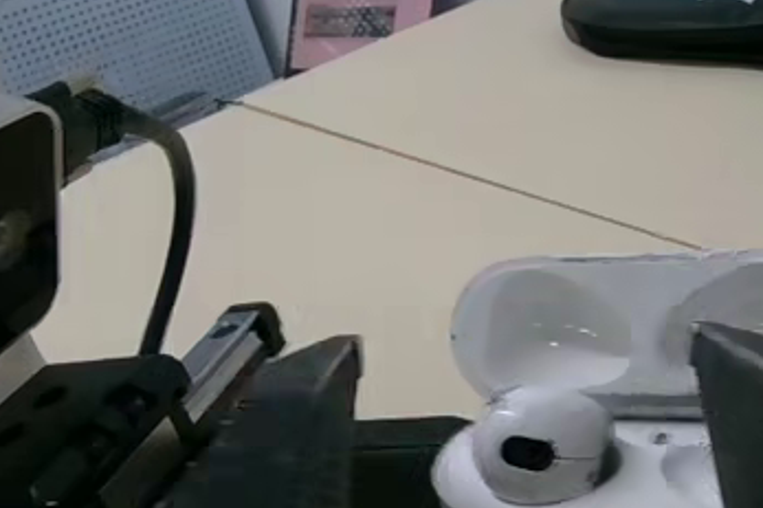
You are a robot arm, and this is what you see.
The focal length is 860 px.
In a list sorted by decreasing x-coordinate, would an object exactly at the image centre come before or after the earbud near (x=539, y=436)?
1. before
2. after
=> 2. after
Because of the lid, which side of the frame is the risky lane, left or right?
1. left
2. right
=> 2. right
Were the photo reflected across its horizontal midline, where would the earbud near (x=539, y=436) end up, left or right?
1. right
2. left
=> 1. right
